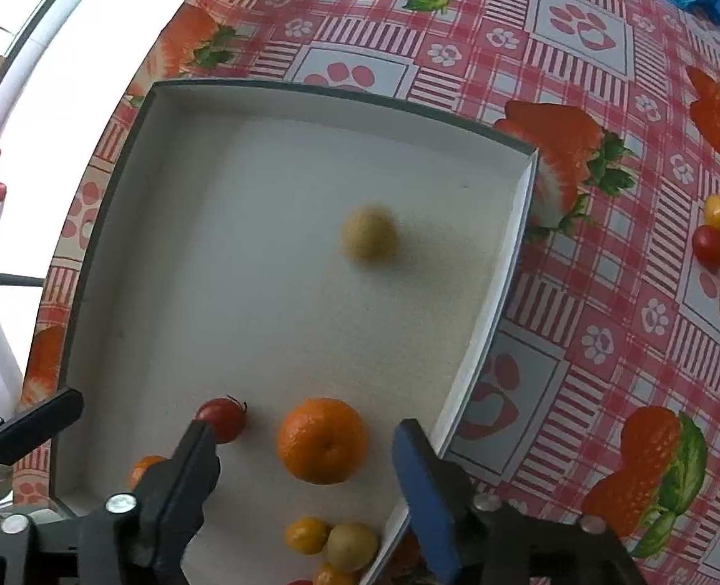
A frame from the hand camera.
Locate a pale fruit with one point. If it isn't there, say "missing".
column 353, row 545

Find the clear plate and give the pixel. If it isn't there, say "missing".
missing

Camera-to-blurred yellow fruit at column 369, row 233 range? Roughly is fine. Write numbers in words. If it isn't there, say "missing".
Eighteen centimetres.

